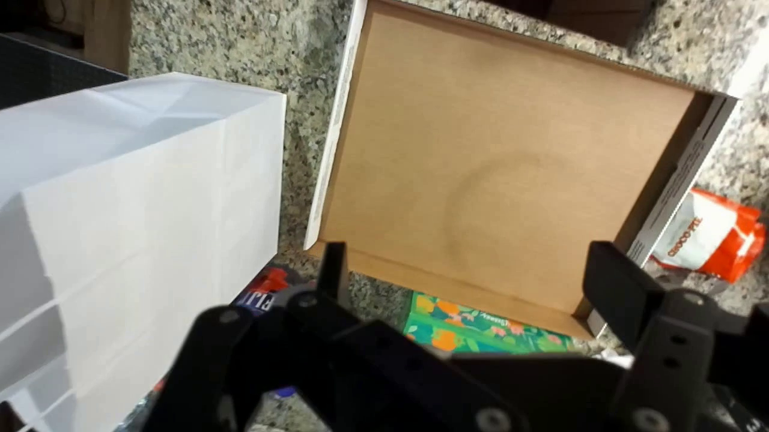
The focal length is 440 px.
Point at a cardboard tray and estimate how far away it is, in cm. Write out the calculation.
Pixel: (493, 150)
Opposite edges: (330, 122), (668, 221)
Apparent size = √((668 − 330)² + (221 − 122)²) = 352 px
Physical size ≈ 40.2 cm
Depth = focal length × physical size / apparent size = 440 × 40.2 / 352 = 50.2 cm
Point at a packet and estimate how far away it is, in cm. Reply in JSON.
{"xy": [708, 236], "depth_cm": 48.8}
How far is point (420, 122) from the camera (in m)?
0.526
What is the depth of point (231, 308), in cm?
10.9
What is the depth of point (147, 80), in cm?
48.9
